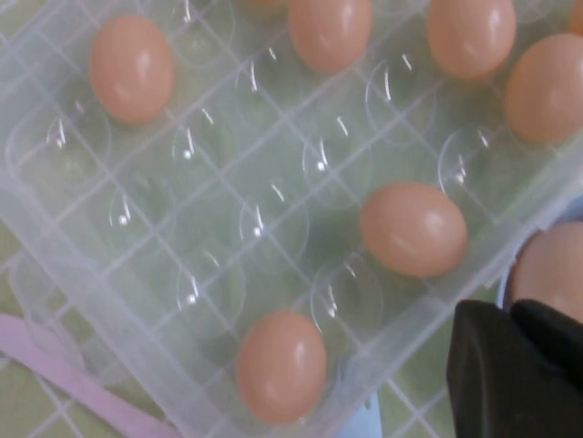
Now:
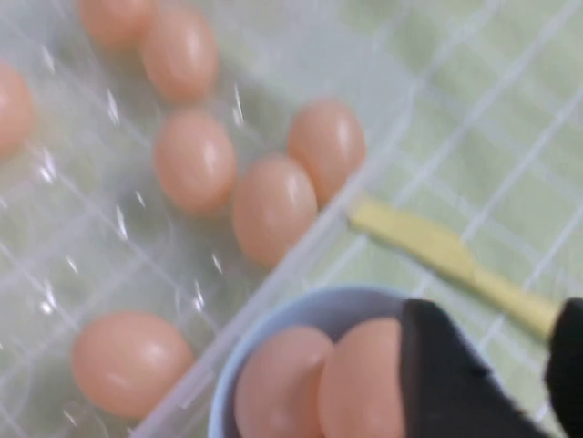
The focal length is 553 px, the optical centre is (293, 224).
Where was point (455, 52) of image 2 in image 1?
out of view
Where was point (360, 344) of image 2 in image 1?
out of view
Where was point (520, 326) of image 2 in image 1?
out of view
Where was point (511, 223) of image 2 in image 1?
out of view
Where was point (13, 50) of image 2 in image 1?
out of view
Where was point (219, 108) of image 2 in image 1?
out of view
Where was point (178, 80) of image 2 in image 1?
out of view
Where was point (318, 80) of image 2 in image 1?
out of view
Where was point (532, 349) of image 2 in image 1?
out of view
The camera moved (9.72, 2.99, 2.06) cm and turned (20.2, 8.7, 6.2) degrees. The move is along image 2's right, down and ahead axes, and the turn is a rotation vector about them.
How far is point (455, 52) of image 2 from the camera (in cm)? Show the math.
In image 1: out of view, so can't triangulate
Depth ≈ 35.5 cm
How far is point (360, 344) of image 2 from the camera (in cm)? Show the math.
In image 1: out of view, so can't triangulate
Depth ≈ 18.8 cm
